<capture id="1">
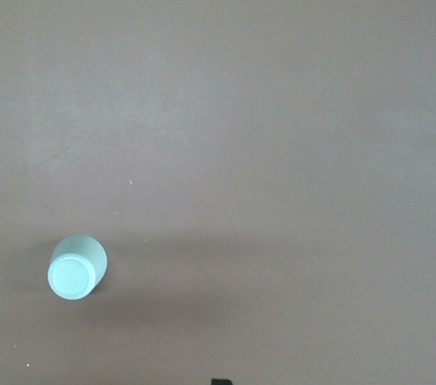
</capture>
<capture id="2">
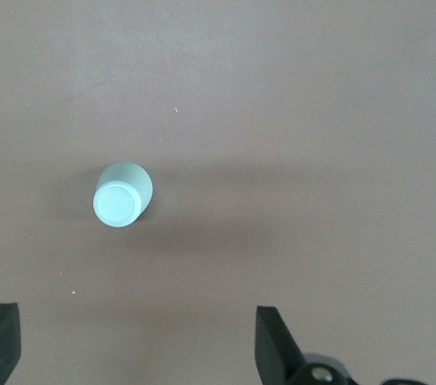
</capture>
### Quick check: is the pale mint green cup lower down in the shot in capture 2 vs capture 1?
No

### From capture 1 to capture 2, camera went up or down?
Down

